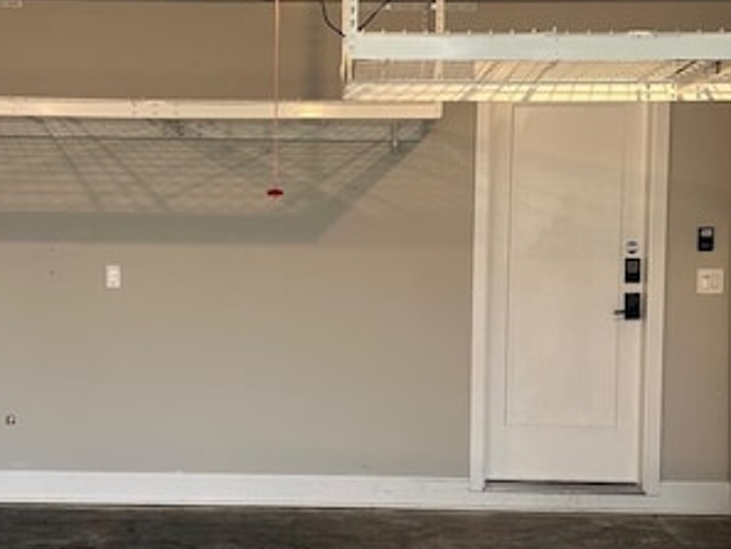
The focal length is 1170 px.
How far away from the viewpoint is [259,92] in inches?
244

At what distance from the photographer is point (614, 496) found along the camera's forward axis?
6.28 meters

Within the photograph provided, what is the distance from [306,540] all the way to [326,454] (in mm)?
869

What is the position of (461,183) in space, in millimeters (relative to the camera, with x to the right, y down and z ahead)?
(500, -475, 6294)

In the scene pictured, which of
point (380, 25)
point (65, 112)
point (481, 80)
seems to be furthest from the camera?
point (380, 25)

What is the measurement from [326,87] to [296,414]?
1.74 meters

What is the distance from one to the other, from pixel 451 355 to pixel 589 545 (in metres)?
1.27

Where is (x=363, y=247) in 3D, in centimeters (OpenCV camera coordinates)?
(-2, -14, 627)

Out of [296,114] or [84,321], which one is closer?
[296,114]

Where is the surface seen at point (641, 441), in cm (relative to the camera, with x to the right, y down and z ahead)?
(146, 90, 634)

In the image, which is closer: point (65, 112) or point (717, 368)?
point (65, 112)

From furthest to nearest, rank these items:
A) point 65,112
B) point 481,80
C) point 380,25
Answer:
1. point 380,25
2. point 65,112
3. point 481,80

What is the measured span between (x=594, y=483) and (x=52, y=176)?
3.34 metres

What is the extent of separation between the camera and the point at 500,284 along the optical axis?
6.33 metres

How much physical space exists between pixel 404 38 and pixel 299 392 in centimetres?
308

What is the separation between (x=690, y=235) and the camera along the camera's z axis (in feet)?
20.7

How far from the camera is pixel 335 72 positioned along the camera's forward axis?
6221mm

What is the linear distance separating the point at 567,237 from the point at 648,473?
1323mm

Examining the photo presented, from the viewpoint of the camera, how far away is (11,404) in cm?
620

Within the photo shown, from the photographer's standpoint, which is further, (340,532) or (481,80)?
(340,532)

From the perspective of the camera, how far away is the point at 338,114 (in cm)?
539

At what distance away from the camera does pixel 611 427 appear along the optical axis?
20.9 ft

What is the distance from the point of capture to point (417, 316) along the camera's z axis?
6279 millimetres
